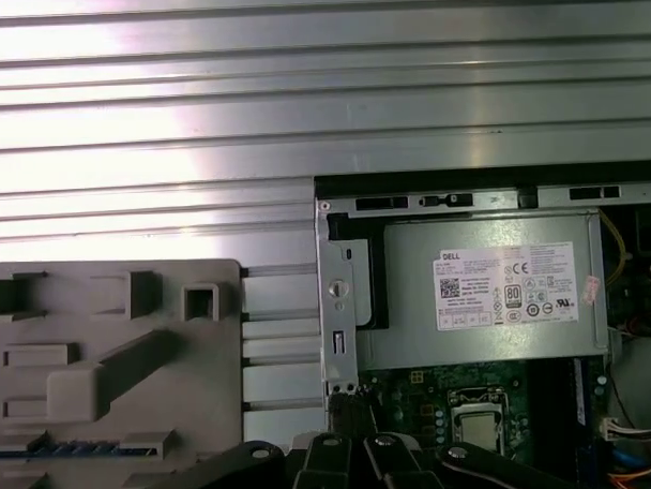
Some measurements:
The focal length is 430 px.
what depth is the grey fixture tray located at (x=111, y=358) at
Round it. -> Approximately 26 centimeters.
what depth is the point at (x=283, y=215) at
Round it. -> Approximately 38 centimeters.
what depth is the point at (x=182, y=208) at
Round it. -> Approximately 38 centimeters.
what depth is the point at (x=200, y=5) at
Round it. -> Approximately 38 centimeters.
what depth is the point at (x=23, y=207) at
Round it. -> Approximately 38 centimeters.
